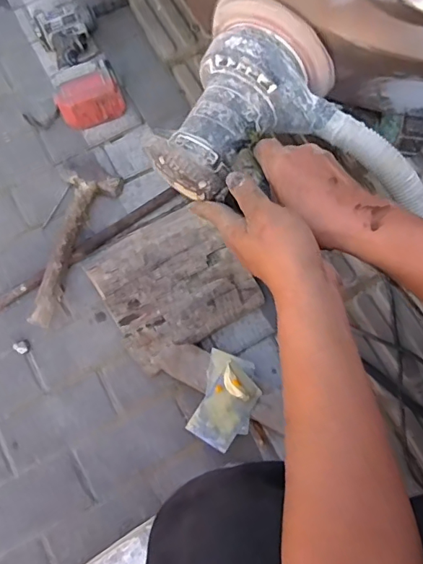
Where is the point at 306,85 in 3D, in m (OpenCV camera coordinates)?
(0.097, -0.200, 0.501)

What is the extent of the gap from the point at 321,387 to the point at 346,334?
2.33 inches

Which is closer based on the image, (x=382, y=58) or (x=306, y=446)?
(x=306, y=446)

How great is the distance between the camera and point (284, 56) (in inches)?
19.12

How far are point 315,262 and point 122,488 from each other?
582 millimetres

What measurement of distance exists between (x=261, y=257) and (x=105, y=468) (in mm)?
559

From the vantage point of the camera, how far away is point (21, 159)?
0.975 meters

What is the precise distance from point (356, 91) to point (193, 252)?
15.41 inches

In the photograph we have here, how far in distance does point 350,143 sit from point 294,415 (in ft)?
0.965

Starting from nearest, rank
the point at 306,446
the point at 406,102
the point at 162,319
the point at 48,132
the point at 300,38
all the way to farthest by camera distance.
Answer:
1. the point at 306,446
2. the point at 300,38
3. the point at 406,102
4. the point at 162,319
5. the point at 48,132

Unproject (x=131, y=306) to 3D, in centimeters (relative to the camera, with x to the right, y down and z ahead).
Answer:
(-13.2, 4.2, 80.7)

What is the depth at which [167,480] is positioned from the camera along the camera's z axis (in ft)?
2.615

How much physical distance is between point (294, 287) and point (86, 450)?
57.8 cm

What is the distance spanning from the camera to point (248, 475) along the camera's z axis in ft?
1.228

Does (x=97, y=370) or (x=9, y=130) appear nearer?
(x=97, y=370)

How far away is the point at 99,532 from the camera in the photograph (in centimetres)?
77.7

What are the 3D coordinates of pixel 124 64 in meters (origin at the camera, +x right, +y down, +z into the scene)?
(-0.180, -0.450, 1.033)

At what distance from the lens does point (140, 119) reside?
99.8 centimetres

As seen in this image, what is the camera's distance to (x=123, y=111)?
38.92 inches

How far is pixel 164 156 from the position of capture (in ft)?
1.591

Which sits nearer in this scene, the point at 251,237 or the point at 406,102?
the point at 251,237

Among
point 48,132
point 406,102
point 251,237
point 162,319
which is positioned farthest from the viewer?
point 48,132

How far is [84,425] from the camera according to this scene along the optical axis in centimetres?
82.4
